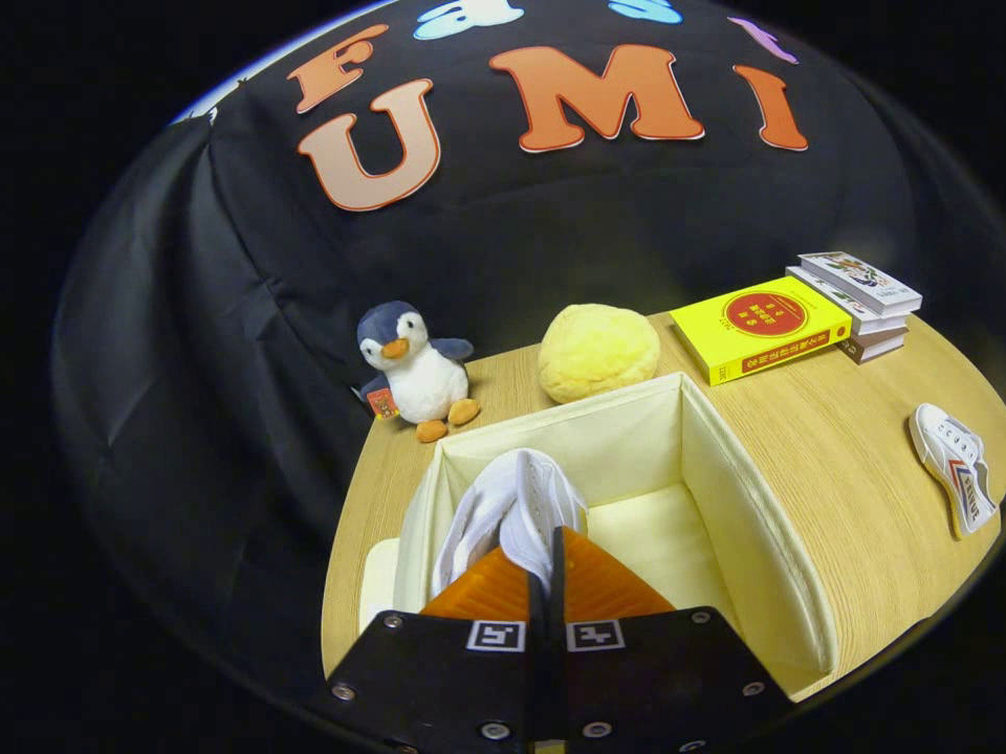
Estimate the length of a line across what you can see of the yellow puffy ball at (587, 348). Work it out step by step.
Physical size ~ 15.9 cm
Edge pixels: (538, 362), (654, 330)
Apparent size = sqrt((654 - 538)**2 + (362 - 330)**2) = 120 px
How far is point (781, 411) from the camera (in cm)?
36.6
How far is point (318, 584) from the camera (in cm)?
62.0
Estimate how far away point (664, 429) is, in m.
0.268
